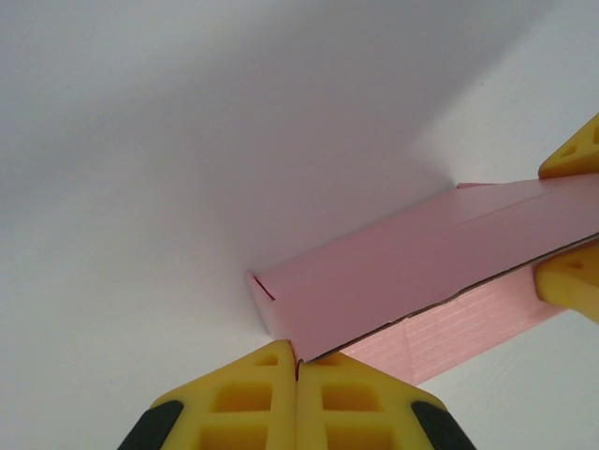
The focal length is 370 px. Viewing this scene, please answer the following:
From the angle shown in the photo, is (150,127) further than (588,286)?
Yes

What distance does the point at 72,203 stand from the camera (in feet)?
0.64

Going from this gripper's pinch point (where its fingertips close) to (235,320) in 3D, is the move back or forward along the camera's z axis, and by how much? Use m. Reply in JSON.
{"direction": "forward", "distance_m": 0.125}

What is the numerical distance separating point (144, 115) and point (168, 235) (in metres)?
0.07

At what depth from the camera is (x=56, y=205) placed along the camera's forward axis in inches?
7.58

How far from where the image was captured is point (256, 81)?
22.1 cm

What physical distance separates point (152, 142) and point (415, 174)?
168mm

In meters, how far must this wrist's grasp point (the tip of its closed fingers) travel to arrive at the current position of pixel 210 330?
0.14

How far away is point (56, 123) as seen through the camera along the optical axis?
0.630 feet

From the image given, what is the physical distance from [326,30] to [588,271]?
0.19 m

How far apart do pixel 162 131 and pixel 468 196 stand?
0.18 meters

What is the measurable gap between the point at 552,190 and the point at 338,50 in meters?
0.15

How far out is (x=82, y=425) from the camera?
196mm

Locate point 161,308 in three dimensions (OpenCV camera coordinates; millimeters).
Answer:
(-76, 47, 207)

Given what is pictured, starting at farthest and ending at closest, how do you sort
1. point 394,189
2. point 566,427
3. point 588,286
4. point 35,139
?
1. point 566,427
2. point 394,189
3. point 35,139
4. point 588,286

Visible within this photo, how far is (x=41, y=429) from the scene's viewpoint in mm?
191

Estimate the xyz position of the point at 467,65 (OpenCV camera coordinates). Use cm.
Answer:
(12.3, -11.5, 26.1)

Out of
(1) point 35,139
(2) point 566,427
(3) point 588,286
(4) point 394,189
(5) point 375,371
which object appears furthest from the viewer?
(2) point 566,427

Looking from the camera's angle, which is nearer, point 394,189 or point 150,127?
point 150,127

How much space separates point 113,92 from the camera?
0.20 meters

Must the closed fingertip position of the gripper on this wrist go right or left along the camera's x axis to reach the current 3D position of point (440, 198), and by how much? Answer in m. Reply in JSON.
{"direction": "right", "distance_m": 0.092}

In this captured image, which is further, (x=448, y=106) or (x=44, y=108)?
(x=448, y=106)

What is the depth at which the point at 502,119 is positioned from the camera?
26.9cm

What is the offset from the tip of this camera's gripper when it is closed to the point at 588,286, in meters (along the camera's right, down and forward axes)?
(0.101, -0.013, 0.035)

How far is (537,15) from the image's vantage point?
278mm

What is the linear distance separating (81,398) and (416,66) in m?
0.29

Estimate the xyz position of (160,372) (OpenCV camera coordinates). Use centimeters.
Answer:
(-7.7, 8.3, 20.7)
